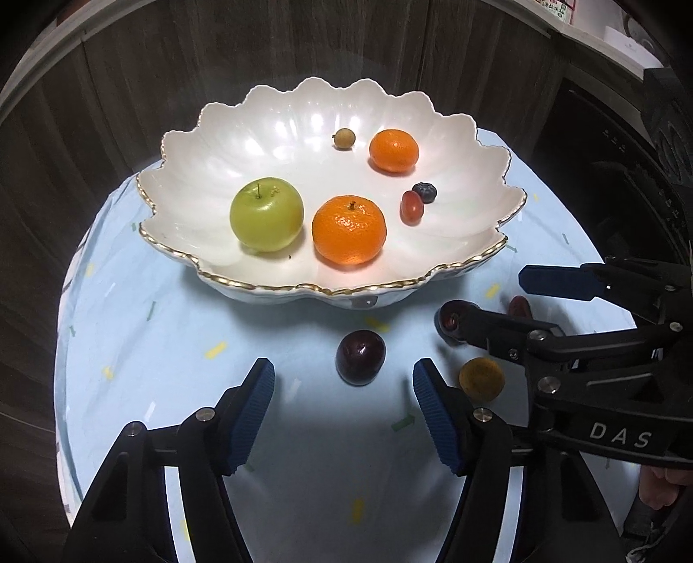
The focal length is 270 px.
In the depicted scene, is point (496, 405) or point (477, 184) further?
point (477, 184)

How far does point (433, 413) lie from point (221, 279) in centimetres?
9.2

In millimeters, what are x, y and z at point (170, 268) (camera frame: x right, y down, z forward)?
(-132, -20, 173)

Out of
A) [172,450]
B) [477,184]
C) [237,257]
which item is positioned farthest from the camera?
[477,184]

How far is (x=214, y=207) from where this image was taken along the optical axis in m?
0.192

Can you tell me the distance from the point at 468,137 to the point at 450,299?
15.8 centimetres

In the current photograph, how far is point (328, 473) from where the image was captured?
4.58 inches

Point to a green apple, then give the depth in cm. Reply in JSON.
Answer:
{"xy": [267, 213], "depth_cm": 14.7}

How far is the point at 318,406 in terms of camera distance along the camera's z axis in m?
0.135

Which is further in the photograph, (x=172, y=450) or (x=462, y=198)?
(x=462, y=198)

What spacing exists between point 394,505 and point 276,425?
78mm

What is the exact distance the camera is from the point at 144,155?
1.149ft

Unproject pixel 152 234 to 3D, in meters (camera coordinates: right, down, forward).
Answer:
(-0.097, -0.030, 0.108)

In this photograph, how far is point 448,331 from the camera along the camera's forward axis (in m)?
0.151

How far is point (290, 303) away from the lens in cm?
16.5

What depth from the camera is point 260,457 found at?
11.7 cm

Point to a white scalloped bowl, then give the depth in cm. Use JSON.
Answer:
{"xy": [303, 287], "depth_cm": 10.6}

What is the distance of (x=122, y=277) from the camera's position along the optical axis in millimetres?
167

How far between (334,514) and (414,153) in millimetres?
275
